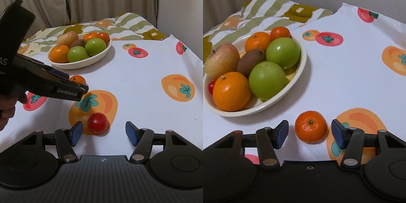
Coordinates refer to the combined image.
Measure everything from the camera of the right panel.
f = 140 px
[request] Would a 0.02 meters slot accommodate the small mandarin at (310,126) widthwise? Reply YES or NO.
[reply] NO
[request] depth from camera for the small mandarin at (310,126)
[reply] 14.8 centimeters
